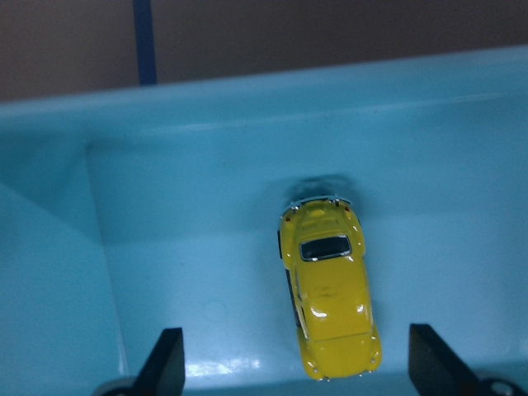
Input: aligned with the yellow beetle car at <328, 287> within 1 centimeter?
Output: no
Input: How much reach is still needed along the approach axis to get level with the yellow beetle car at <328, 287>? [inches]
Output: 1.6 inches.
